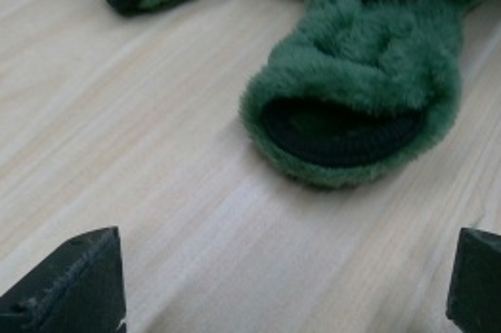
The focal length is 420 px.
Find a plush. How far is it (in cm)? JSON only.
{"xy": [350, 102], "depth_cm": 11.7}
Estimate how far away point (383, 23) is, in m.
0.13
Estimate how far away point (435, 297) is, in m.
0.11
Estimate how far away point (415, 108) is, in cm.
11.7
